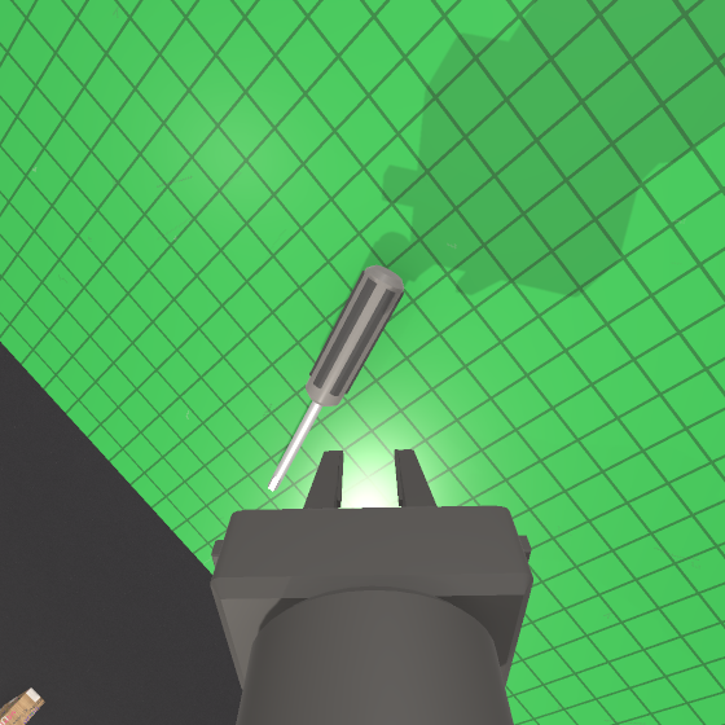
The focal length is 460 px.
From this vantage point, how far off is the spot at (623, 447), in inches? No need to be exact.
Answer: The camera is 9in from the spot at (623, 447).
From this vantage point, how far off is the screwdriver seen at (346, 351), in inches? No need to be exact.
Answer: The camera is 9in from the screwdriver seen at (346, 351).
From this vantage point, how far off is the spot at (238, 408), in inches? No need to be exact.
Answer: The camera is 11in from the spot at (238, 408).
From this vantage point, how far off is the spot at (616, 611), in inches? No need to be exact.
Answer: The camera is 10in from the spot at (616, 611).
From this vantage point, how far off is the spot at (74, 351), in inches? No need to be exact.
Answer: The camera is 11in from the spot at (74, 351).
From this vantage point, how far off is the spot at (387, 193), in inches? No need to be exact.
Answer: The camera is 8in from the spot at (387, 193).
